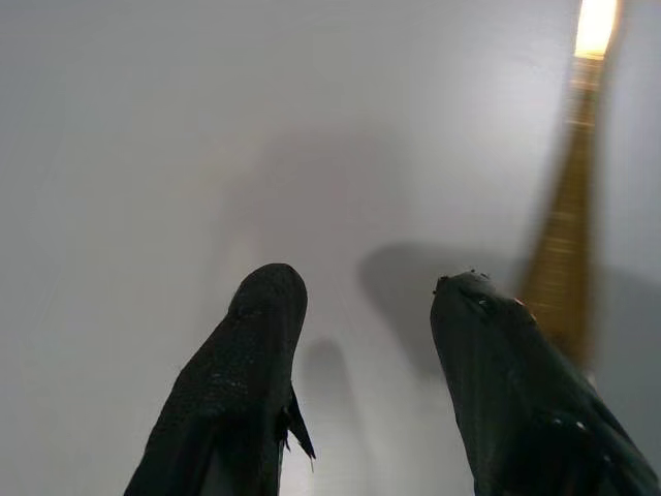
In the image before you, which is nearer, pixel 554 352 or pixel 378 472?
pixel 554 352

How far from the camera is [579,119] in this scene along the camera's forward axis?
111 mm

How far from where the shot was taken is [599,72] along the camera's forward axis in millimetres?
110

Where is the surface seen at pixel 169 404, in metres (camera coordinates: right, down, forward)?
(-0.024, 0.023, 0.062)

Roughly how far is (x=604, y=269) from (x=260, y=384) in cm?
9.1

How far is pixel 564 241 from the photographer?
0.364 feet

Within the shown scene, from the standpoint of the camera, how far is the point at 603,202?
10.7 cm

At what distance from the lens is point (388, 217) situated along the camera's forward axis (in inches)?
5.15

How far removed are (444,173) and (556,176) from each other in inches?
1.18

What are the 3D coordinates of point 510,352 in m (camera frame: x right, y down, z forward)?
(0.028, 0.016, 0.065)

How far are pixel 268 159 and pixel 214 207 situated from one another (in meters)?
0.029

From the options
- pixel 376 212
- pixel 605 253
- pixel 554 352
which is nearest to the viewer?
pixel 554 352

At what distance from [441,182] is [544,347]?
0.069 meters

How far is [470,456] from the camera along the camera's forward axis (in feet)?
0.263

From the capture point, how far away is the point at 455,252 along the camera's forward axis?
0.119 meters

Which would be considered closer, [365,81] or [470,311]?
[470,311]

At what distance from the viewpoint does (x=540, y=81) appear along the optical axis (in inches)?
4.59

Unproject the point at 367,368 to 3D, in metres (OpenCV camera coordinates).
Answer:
(0.010, 0.035, 0.123)

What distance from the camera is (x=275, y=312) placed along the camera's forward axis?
2.97 inches

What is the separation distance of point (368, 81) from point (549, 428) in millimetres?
119

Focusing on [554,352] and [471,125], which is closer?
[554,352]

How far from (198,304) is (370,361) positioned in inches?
2.90

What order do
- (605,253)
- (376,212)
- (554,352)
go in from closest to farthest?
(554,352)
(605,253)
(376,212)
